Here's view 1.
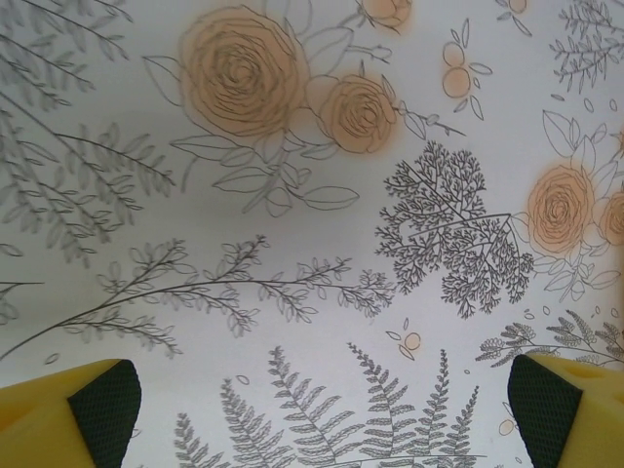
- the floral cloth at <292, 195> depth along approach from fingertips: 2.1in.
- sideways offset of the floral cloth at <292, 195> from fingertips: 0.4in left.
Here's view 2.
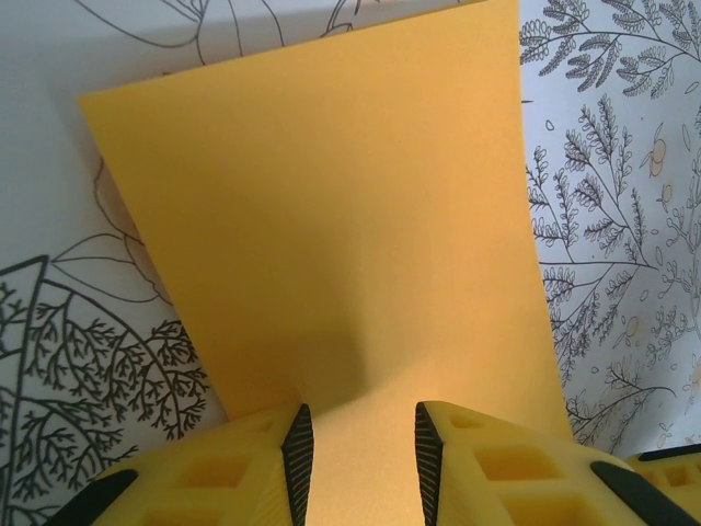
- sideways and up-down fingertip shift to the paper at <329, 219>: 0.3in left, 1.7in up.
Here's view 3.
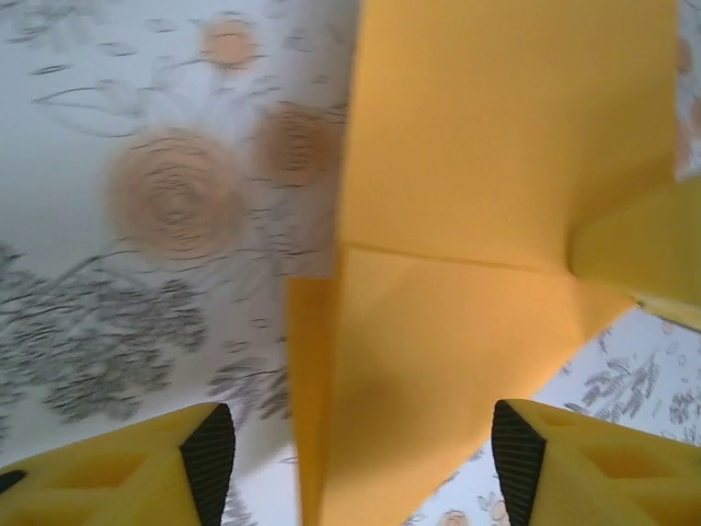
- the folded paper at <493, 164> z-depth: 5.1in.
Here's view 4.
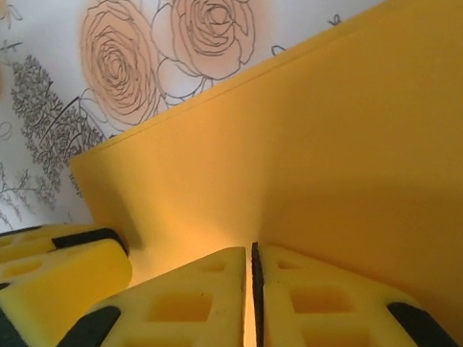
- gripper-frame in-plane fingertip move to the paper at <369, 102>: 0.9in right, 1.8in up.
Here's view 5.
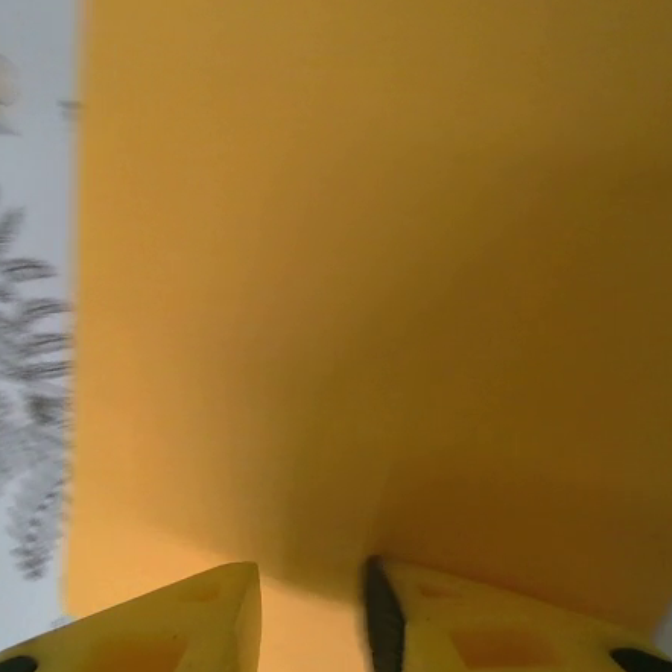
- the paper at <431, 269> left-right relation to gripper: Right.
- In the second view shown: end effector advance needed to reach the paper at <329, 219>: 0.5in.
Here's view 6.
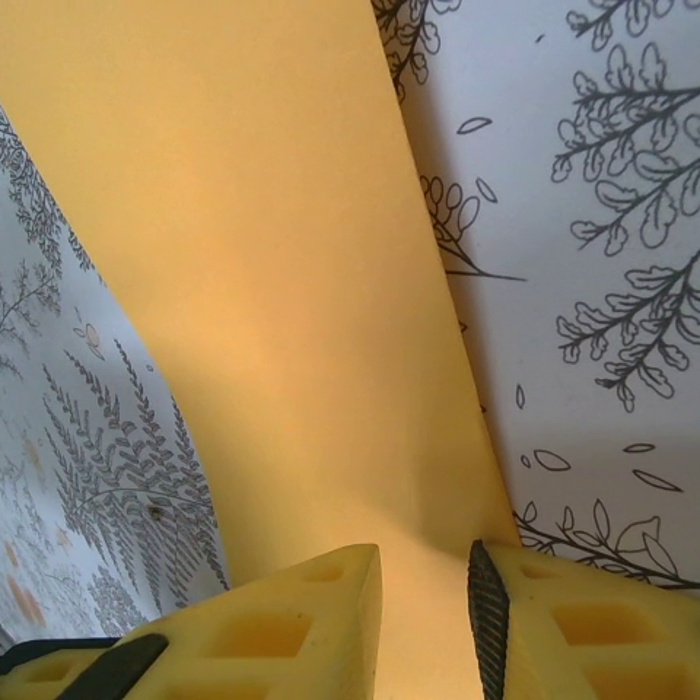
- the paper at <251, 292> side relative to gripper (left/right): Left.
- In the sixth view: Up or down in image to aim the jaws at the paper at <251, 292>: Up.
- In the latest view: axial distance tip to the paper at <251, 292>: 1.2in.
